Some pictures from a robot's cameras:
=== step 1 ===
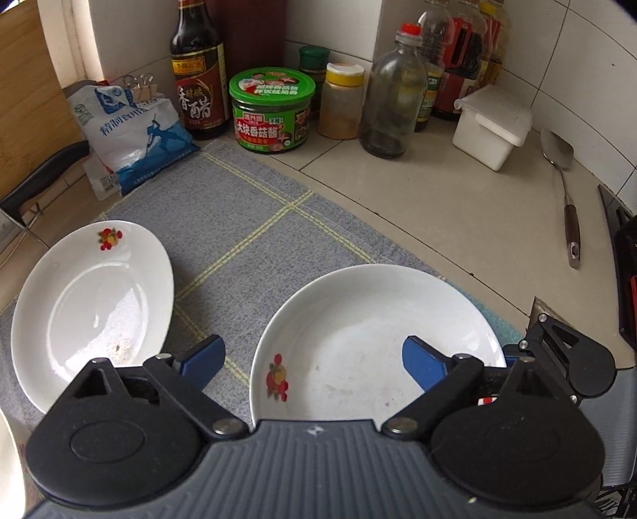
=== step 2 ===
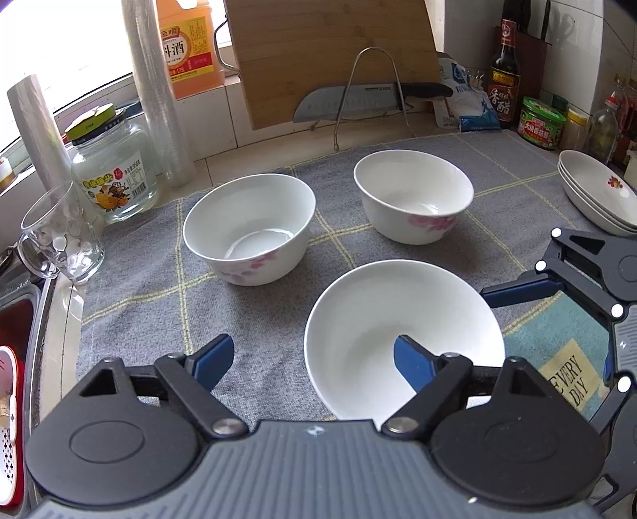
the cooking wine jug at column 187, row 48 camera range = 0.307 m.
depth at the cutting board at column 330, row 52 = 0.339 m.
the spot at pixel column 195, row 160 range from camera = 0.429 m.
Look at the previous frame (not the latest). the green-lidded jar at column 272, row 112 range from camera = 0.294 m.
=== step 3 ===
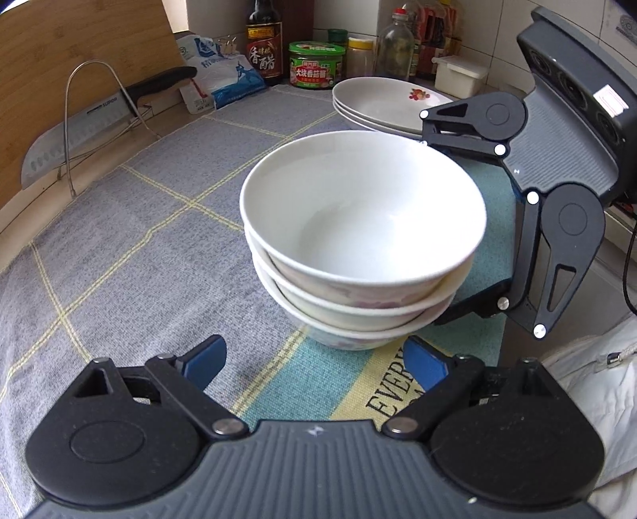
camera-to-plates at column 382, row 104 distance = 0.388 m.
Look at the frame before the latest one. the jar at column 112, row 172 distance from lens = 0.278 m.
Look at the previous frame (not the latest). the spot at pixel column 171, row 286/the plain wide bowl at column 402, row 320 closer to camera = The plain wide bowl at column 402, row 320.
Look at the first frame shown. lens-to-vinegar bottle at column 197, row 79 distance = 0.281 m.
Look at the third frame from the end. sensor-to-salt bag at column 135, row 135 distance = 0.272 m.
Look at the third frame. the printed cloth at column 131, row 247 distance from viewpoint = 0.217 m.
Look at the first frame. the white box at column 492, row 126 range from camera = 0.319 m.
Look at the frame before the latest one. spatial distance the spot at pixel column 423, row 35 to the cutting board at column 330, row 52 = 0.201 m.
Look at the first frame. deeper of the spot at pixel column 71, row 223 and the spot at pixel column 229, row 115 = The spot at pixel column 229, row 115.
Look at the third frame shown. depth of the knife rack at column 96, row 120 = 0.263 m.
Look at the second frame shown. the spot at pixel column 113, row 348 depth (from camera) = 0.205 m.
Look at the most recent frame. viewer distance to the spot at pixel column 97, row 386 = 0.070 m.
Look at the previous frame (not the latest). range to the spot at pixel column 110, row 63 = 0.348 m.
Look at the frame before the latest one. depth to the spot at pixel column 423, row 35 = 0.377 m.
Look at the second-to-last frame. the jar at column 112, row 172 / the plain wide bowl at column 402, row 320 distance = 0.344 m.
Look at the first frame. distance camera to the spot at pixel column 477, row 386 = 0.079 m.
